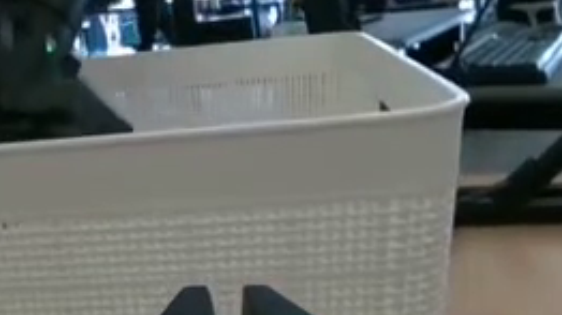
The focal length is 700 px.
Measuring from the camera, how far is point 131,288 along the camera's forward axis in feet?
0.701

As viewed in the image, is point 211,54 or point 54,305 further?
point 211,54

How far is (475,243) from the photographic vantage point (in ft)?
2.242

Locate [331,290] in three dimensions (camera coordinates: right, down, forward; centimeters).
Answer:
(1.4, 4.0, 21.5)

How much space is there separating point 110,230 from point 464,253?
0.501m

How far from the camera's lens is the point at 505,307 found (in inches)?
21.92

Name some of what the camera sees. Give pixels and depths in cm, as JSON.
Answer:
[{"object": "bin", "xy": [3, 288], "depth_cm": 21.2}]

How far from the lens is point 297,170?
203mm

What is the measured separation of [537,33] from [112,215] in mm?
1338

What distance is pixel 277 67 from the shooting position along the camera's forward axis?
0.462 meters

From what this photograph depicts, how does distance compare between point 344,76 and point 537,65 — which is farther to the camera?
point 537,65

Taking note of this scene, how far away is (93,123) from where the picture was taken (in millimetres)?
310

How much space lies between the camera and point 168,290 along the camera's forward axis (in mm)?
214

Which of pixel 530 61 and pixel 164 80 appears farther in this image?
pixel 530 61

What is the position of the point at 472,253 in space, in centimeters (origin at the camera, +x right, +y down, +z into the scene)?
(16.7, 8.7, 65.6)

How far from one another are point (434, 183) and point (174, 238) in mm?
77

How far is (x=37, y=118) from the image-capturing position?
0.997 feet

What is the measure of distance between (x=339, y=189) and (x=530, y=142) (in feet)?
2.748
